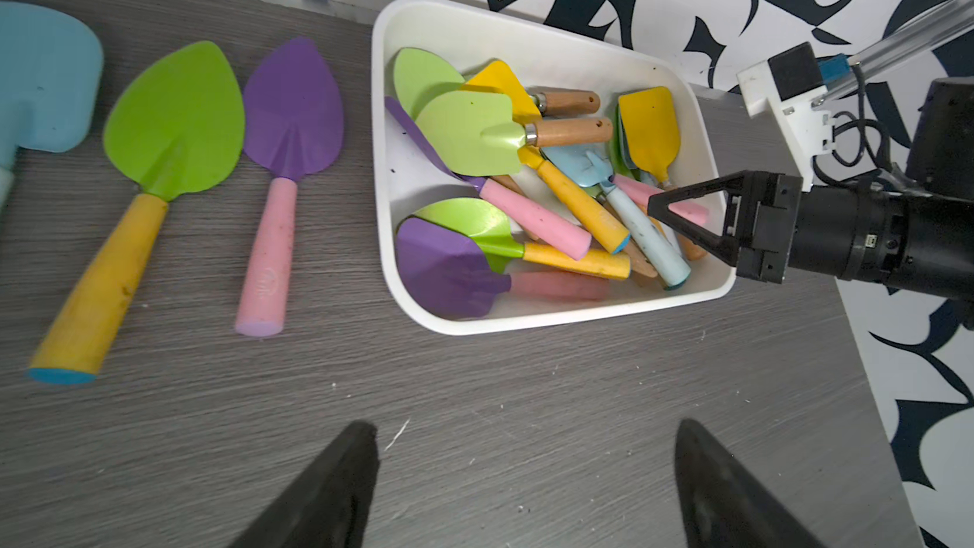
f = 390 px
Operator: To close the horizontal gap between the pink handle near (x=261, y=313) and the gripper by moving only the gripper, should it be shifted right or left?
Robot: Left
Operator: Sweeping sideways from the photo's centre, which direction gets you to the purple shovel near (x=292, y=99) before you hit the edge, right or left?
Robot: Left
